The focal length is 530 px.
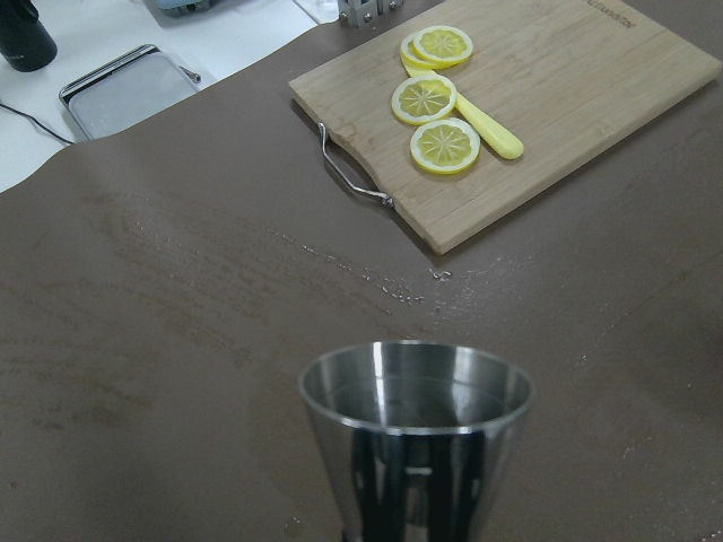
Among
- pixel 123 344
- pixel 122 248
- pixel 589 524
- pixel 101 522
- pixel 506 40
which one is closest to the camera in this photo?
pixel 589 524

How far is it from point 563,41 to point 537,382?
340 millimetres

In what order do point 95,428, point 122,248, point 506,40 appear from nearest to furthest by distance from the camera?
point 95,428
point 122,248
point 506,40

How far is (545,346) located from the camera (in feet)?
1.235

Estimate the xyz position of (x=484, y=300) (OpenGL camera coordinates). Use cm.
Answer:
(9.2, -2.0, -39.8)

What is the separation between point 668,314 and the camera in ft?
1.245

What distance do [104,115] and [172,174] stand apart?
0.226 meters

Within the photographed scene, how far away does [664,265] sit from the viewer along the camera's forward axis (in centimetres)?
39.9

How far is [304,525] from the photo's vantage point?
334 mm

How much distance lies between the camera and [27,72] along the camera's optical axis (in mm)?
751

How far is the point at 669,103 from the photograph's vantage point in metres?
0.464

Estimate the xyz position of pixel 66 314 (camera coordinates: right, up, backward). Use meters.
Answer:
(-0.240, -0.033, -0.425)

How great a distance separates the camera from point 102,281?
0.438 m

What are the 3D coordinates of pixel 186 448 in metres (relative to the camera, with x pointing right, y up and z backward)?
(-0.121, -0.121, -0.364)

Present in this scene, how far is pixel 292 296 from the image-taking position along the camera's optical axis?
415mm

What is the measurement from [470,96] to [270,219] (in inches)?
8.42

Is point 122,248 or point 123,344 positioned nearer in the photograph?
point 123,344

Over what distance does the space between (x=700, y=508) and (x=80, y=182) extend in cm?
55.0

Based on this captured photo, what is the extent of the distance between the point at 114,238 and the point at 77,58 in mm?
453

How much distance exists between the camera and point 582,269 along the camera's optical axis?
1.323ft

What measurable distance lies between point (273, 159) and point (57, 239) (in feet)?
0.669

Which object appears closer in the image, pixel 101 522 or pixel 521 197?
pixel 101 522

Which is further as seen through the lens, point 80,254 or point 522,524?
point 80,254
